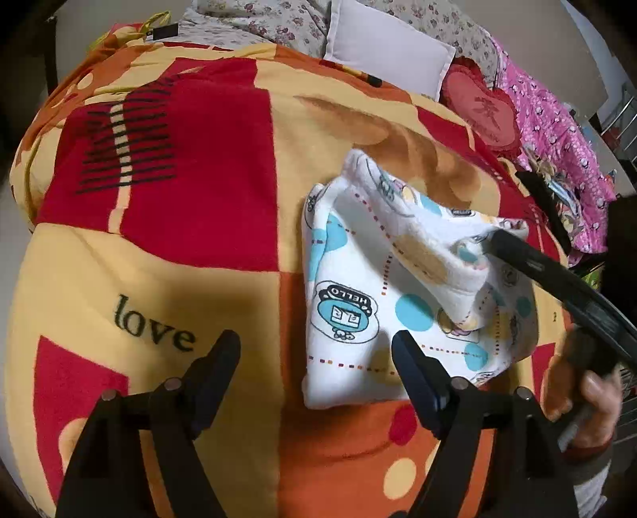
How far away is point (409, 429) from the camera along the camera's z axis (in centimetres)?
13.9

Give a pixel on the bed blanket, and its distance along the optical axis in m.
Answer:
(179, 247), 0.141 m

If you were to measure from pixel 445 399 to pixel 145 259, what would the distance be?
17.5 cm

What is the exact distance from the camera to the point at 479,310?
14.5 cm

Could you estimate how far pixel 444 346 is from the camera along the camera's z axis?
137 millimetres

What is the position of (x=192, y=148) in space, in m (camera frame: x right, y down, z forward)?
(-0.090, -0.087, 0.147)

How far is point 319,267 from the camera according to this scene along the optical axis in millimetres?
127

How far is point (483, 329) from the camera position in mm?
147

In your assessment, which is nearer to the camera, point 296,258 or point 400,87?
point 296,258

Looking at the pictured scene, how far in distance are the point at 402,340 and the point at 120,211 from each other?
0.655 ft

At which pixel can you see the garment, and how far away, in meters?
(398, 287), 0.137 meters

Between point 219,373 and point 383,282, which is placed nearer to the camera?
point 219,373

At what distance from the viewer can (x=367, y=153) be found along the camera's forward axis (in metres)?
0.168

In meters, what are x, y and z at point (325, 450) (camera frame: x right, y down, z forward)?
(0.005, 0.112, 0.120)

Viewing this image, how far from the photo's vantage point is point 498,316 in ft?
0.479

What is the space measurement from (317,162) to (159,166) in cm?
12.2

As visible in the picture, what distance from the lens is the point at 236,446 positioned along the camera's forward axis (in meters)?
0.107

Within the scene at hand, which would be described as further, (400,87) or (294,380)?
(400,87)

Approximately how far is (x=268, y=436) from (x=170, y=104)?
234 mm
